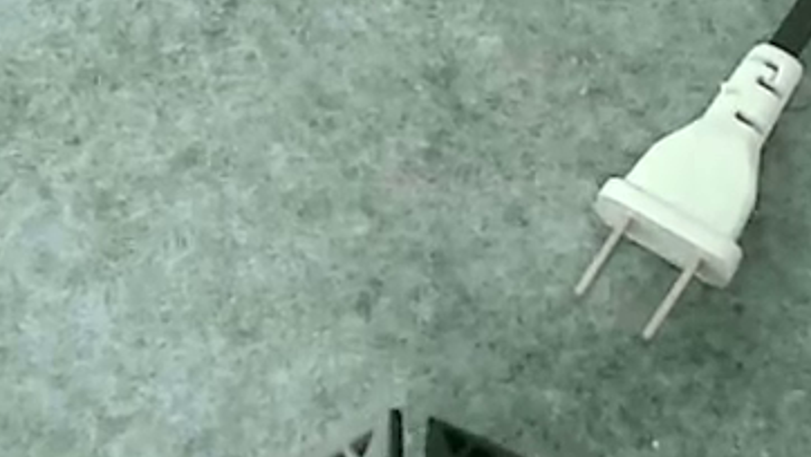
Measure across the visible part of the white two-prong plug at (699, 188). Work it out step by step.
Actual size ≈ 1.8 cm
Edges: (634, 166), (753, 206)
Apparent size = sqrt((753 - 634)^2 + (206 - 166)^2) = 126 px
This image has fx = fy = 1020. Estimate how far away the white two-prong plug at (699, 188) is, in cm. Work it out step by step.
Depth = focal length * actual size / apparent size = 1020 * 1.8 / 126 = 14.6 cm
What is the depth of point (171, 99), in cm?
16.7
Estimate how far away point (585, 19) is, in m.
0.164
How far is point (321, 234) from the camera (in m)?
0.160
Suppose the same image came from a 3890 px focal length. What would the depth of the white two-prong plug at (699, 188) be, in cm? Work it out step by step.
Depth = focal length * actual size / apparent size = 3890 * 1.8 / 126 = 55.6 cm
